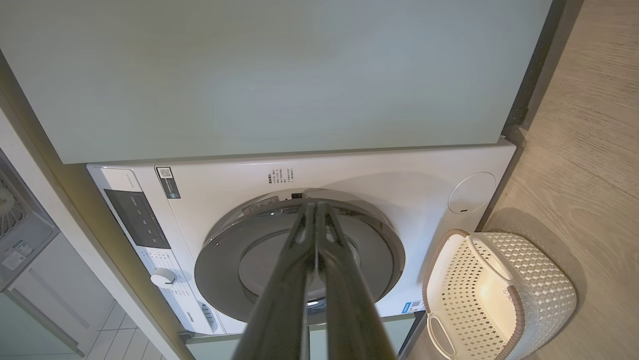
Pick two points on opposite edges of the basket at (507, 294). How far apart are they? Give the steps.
Physical size ≈ 31.0 cm
Edges: (422, 294), (576, 294)
Size in pixels = 576 - 422 = 154 px
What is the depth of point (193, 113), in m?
0.354
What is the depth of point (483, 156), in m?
0.465
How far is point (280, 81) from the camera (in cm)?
34.8
